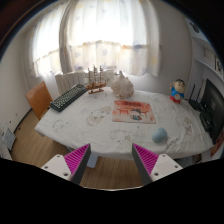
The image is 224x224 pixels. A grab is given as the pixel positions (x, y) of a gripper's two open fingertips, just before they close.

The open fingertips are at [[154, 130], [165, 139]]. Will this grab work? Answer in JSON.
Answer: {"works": true}

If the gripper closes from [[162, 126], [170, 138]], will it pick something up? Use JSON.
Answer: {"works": false, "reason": "slips"}

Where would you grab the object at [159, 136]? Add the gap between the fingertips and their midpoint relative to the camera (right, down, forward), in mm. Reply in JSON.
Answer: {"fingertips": [[155, 129], [165, 140]], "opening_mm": 82, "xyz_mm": [247, 120, 388]}

